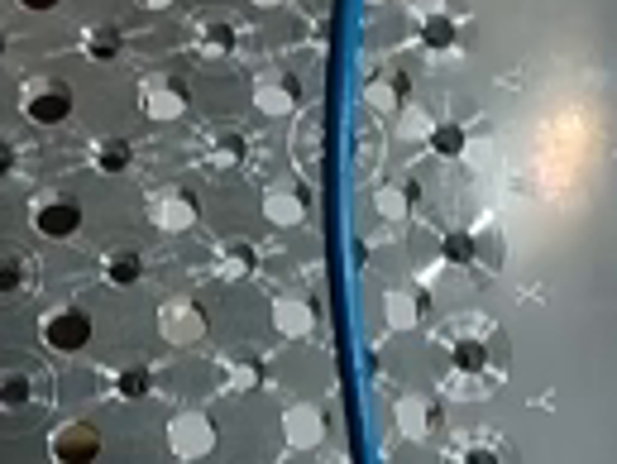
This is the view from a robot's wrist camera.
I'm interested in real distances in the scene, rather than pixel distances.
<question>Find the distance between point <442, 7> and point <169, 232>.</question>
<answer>Around 7 cm.</answer>
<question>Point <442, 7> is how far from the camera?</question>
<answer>Around 27 cm.</answer>
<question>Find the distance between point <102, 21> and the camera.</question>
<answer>Around 26 cm.</answer>
